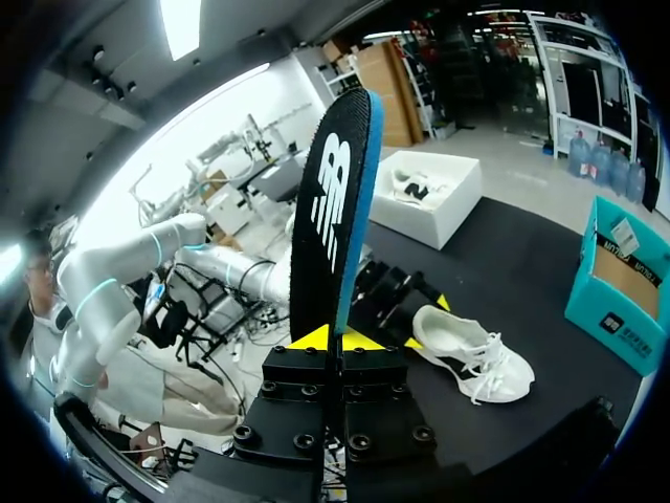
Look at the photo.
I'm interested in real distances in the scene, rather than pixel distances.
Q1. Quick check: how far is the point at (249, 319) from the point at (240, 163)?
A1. I get 3151 millimetres.

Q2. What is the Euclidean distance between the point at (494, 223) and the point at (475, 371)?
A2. roughly 454 millimetres

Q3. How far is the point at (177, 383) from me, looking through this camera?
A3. Roughly 737 millimetres.

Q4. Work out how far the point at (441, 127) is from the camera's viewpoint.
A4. Its depth is about 2809 millimetres.

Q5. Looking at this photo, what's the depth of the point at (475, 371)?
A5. 295 millimetres or so.

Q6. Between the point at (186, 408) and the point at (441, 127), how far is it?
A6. About 4147 millimetres apart.

